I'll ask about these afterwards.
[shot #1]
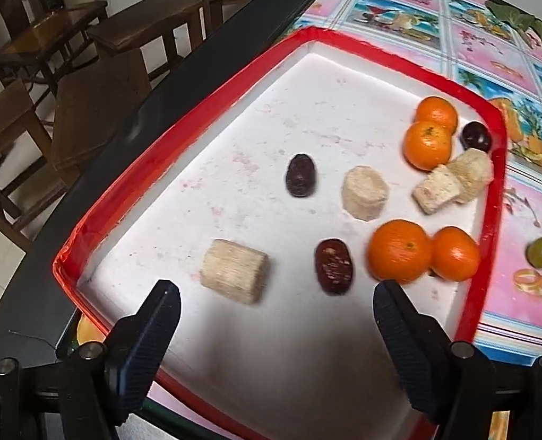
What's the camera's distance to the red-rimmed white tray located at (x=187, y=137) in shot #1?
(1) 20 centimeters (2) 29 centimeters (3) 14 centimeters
1
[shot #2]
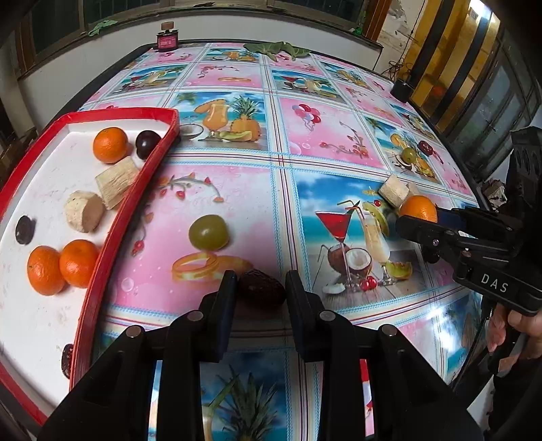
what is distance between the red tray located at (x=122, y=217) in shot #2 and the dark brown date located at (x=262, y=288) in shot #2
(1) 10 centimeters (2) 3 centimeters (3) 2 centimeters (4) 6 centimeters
1
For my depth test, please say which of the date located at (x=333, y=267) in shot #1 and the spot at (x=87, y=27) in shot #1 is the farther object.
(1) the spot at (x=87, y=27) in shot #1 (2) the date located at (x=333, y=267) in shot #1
1
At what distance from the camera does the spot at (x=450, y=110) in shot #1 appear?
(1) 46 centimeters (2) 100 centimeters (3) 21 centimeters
3
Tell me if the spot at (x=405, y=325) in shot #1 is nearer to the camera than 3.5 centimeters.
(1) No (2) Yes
1
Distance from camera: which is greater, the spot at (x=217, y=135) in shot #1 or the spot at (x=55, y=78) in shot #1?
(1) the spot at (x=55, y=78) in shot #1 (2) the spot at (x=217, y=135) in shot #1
1
